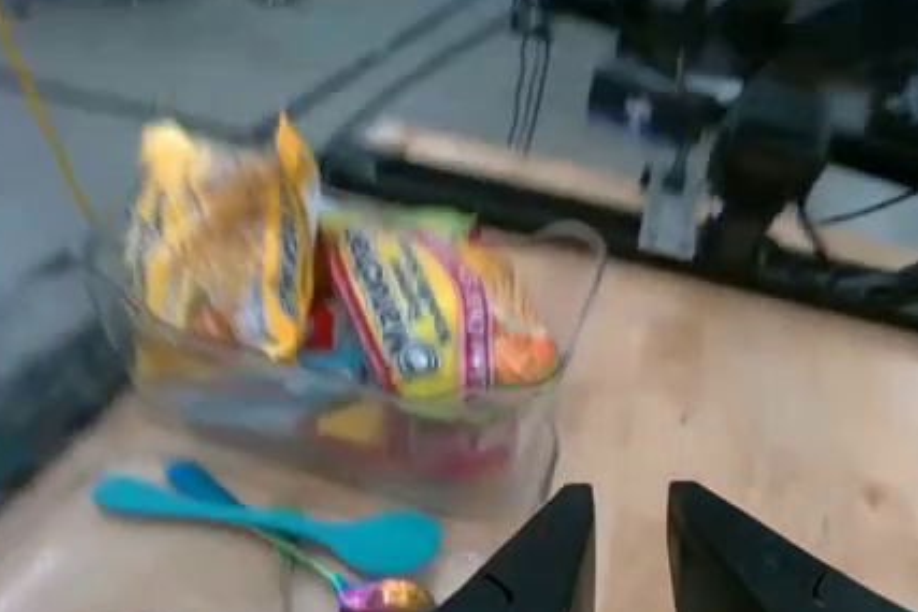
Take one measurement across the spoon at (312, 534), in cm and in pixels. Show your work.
Real span ≈ 16.9 cm
Edges: (102, 508), (437, 550)
Span in pixels = √((437 - 102)² + (550 - 508)²) = 338 px
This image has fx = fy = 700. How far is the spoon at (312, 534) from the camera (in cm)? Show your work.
Distance from the camera = focal length × real span / span in pixels = 700 × 16.9 / 338 = 35.0 cm
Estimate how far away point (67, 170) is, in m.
2.13
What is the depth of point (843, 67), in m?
0.29
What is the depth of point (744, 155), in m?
0.56
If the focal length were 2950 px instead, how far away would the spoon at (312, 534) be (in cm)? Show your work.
Distance from the camera = focal length × real span / span in pixels = 2950 × 16.9 / 338 = 147.5 cm
